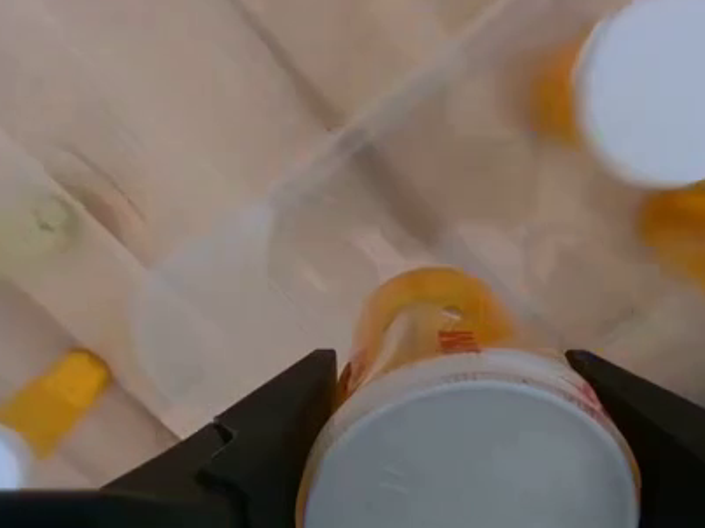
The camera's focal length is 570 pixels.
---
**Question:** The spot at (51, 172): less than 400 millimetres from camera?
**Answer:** Yes.

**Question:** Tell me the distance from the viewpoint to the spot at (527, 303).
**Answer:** Roughly 214 millimetres.

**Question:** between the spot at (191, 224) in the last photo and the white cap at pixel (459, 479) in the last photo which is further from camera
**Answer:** The spot at (191, 224) in the last photo.

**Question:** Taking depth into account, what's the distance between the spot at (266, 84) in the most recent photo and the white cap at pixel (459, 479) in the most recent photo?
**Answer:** Roughly 162 millimetres.

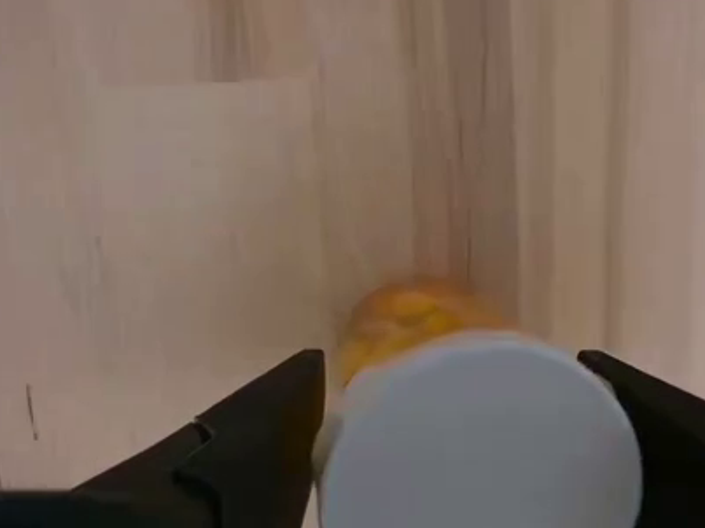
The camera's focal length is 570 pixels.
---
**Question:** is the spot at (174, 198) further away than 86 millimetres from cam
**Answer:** Yes.

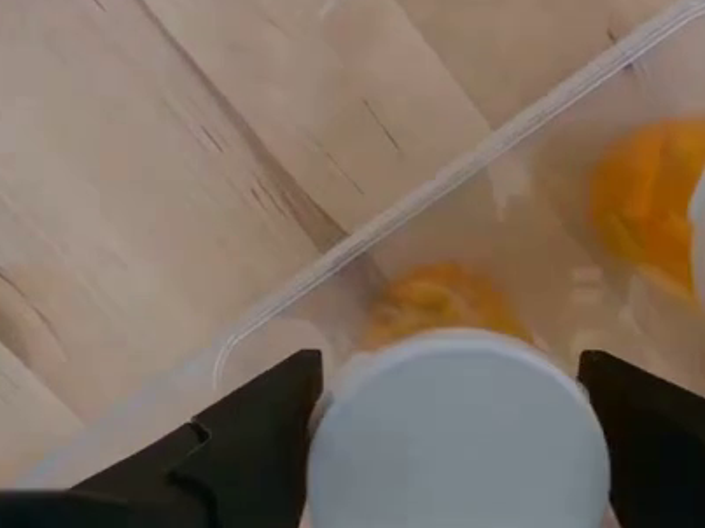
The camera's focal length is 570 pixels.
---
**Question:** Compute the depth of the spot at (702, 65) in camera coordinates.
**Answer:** Roughly 130 millimetres.

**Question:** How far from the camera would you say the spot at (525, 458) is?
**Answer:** Roughly 83 millimetres.

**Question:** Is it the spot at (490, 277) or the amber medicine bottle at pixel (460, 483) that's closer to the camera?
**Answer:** The amber medicine bottle at pixel (460, 483).

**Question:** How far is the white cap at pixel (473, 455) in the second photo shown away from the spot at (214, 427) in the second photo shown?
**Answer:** Roughly 34 millimetres.

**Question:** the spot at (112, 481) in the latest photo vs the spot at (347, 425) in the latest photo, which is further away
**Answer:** The spot at (347, 425) in the latest photo.

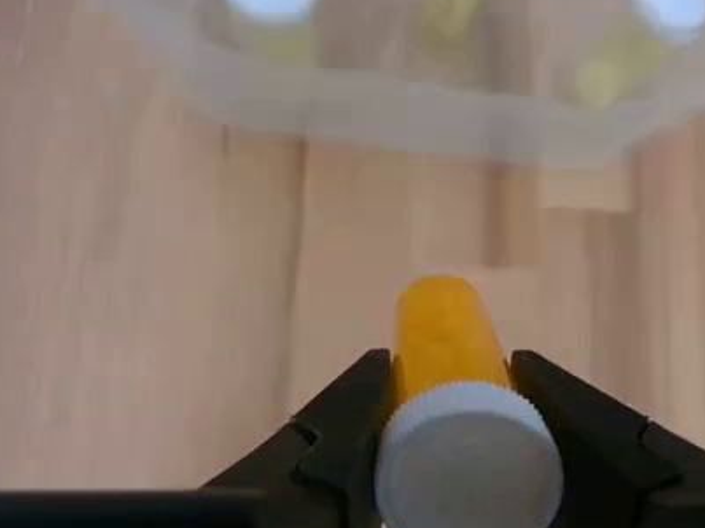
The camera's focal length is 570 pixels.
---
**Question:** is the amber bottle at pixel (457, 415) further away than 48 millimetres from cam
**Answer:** Yes.

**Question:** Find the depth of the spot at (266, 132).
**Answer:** Roughly 223 millimetres.

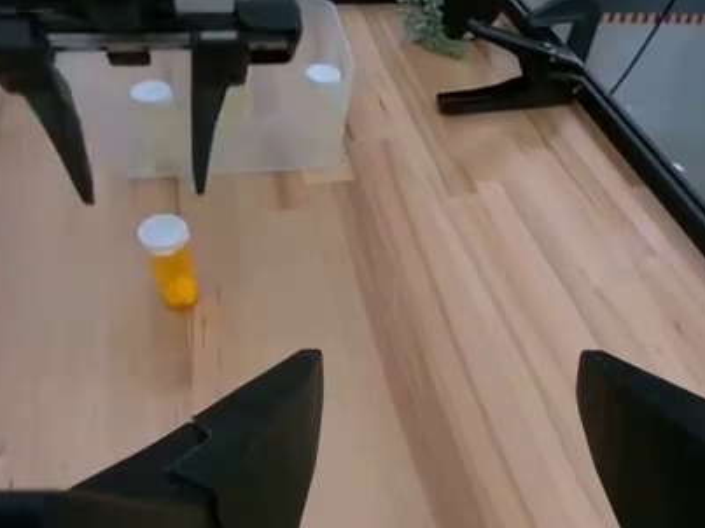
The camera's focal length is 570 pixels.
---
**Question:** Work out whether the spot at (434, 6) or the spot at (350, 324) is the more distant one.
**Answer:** The spot at (434, 6).

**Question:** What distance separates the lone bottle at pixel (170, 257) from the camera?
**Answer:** Roughly 333 millimetres.

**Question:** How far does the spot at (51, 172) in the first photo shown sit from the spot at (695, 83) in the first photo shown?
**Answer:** Roughly 206 millimetres.

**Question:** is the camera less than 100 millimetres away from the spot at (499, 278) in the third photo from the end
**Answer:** No.

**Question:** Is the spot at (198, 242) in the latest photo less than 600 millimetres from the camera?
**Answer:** Yes.

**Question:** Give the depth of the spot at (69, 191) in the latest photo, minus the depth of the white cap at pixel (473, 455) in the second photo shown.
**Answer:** 360 millimetres.

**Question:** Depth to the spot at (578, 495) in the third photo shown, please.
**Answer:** Roughly 84 millimetres.

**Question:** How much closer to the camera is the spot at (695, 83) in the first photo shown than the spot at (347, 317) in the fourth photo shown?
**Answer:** 89 millimetres.

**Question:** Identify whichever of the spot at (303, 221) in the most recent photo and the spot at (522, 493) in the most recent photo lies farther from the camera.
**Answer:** The spot at (303, 221) in the most recent photo.

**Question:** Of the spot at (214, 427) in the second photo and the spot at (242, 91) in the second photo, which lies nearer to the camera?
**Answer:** The spot at (214, 427) in the second photo.

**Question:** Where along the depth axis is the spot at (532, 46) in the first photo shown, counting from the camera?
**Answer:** Roughly 189 millimetres.

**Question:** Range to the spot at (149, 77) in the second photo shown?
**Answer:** Roughly 130 millimetres.

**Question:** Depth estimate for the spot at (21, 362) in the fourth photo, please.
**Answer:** Roughly 207 millimetres.

